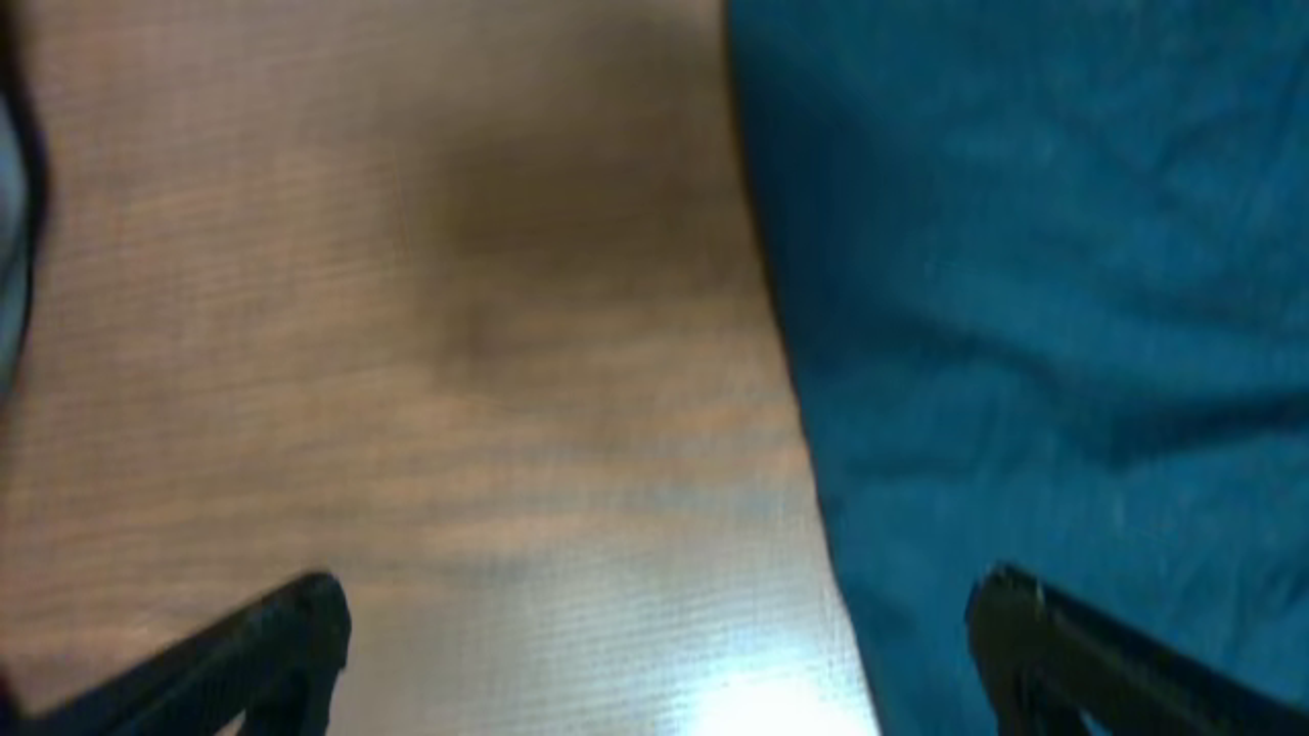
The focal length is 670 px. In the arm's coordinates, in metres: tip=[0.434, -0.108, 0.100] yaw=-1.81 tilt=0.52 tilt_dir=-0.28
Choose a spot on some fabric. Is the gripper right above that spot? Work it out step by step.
Fabric: at (1029, 160)
Where the gripper would land: (647, 501)
Error right in the image ≈ 0.121 m
Error up in the image ≈ 0.109 m
Image right, in the arm's axes = (cos(yaw), sin(yaw)) = (cos(-1.81), sin(-1.81)) = (-0.237, -0.972)
Image up, in the arm's axes = (-sin(yaw), cos(yaw)) = (0.972, -0.237)
Move = error right × image right + error up × image up = 0.121 × (-0.237, -0.972) + 0.109 × (0.972, -0.237) = (0.077, -0.143) m
Goal = tip + move = (0.434, -0.108) + (0.077, -0.143) = (0.511, -0.251) m
Distance to move = √(0.077² + (-0.143)²) = 0.162 m
Lined up (within 0.02 m)? 0.162 ≥ 0.02, so no
